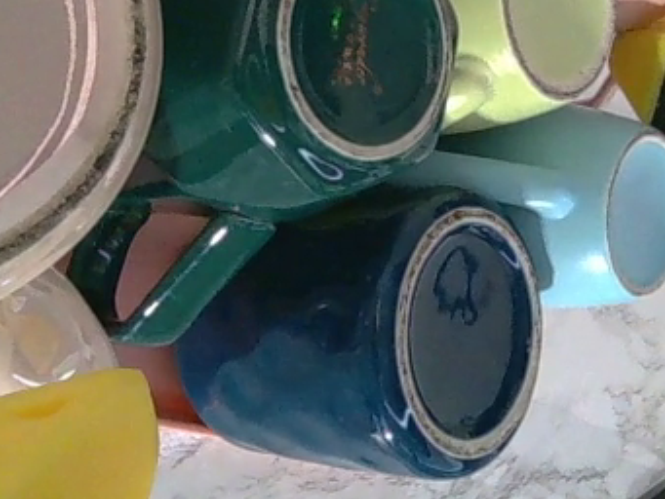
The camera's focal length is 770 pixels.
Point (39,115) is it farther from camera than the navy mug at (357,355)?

nope

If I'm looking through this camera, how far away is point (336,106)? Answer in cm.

Looks like 15 centimeters.

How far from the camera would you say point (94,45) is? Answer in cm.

11 centimeters from the camera.

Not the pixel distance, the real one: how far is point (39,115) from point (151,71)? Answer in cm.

Straight line: 2 centimeters.

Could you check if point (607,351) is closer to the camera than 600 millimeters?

yep

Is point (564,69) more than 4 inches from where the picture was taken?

yep

